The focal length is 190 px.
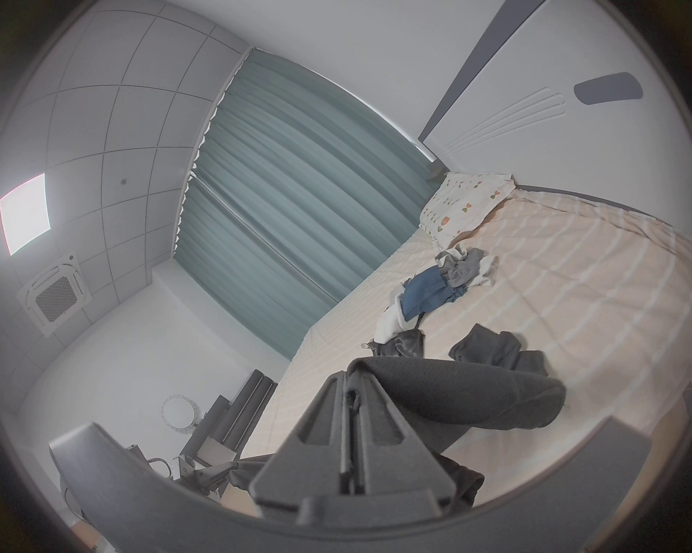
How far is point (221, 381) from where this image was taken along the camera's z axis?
2259 millimetres

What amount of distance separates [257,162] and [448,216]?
1880mm

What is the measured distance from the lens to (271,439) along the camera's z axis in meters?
0.775

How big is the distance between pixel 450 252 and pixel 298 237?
1.637 metres

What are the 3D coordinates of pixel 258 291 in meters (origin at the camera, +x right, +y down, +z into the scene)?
(-1.190, 0.199, 2.423)

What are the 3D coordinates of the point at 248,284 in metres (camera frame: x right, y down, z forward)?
(-1.333, 0.110, 2.409)

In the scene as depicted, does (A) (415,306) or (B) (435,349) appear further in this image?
(A) (415,306)

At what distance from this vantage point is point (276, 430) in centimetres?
82.0

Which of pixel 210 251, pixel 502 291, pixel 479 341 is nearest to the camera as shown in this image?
pixel 479 341

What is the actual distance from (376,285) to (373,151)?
3.808 ft

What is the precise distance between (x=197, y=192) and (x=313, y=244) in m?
1.777

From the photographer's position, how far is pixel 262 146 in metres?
1.559

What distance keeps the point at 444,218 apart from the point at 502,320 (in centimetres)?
56.7

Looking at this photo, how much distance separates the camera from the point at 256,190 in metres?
1.785

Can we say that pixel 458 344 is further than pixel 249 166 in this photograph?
No

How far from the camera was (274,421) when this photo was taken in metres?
0.918

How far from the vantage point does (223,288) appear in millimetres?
2579

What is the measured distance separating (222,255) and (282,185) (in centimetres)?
135.6

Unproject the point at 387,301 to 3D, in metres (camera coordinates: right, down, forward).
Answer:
(0.220, 0.126, 0.943)

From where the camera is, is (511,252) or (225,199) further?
(225,199)

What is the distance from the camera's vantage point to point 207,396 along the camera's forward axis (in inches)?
78.89

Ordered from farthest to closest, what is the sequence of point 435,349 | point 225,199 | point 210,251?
point 210,251
point 225,199
point 435,349

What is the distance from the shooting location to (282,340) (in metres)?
2.798
